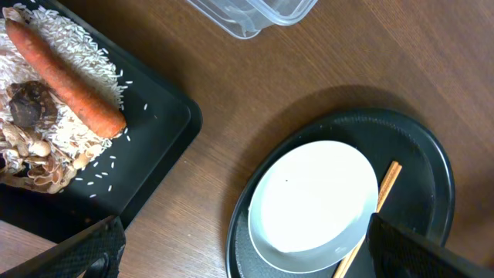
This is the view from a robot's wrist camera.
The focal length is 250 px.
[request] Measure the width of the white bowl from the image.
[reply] Roughly 19.0cm.
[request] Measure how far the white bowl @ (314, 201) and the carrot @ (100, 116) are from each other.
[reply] Roughly 27.5cm.
